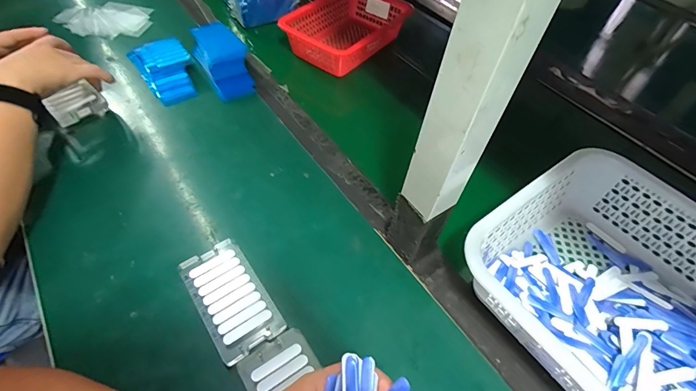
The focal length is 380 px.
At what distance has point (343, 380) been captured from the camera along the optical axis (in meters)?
0.290

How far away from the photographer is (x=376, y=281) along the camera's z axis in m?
0.421

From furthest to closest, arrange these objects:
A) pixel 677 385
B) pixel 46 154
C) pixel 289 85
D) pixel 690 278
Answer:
pixel 289 85 → pixel 46 154 → pixel 690 278 → pixel 677 385

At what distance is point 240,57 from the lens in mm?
618

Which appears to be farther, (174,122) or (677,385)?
(174,122)

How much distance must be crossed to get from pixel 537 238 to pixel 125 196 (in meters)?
0.517

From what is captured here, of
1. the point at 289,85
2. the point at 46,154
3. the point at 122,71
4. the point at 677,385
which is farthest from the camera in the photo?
the point at 289,85

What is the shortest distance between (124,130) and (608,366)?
0.670 meters

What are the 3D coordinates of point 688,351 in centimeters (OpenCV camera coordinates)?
(32.0, 14.7, 36.9)

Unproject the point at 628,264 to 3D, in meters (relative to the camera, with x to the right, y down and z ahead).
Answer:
(0.332, 0.082, 0.461)

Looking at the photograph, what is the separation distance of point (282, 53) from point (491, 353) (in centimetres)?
62.6

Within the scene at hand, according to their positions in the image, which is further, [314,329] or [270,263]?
[270,263]

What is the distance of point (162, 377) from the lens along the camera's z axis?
1.159 ft

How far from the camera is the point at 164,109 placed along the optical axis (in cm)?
57.5

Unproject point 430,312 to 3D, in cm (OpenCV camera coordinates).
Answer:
(8.6, 12.2, 40.4)

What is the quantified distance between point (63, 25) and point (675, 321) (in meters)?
1.003

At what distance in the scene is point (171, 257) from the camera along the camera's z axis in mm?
425

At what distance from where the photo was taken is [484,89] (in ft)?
0.809

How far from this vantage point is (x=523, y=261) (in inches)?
17.59

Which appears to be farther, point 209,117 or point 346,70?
point 346,70

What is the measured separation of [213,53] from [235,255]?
1.255 feet

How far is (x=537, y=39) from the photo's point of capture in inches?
9.41

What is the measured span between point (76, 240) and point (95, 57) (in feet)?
1.276
